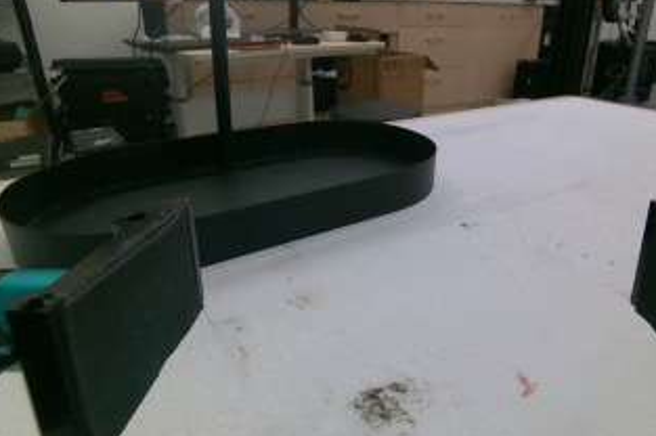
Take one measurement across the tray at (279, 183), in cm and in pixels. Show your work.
Physical size: about 25.8 cm
Edge pixels: (3, 227), (433, 169)
Size in the image = sqrt((433 - 3)^2 + (227 - 169)^2) = 434 px
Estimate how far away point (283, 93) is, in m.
2.123
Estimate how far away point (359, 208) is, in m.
0.301
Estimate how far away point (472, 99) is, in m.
3.388
